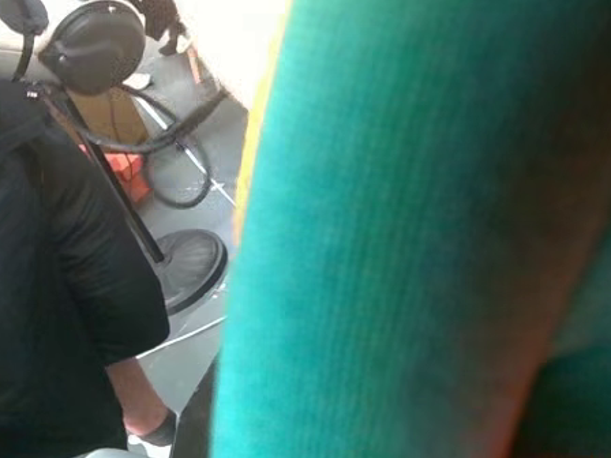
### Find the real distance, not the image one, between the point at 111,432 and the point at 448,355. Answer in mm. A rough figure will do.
737

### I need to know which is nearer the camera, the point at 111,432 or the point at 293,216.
point at 293,216

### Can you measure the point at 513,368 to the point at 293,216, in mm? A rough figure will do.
32

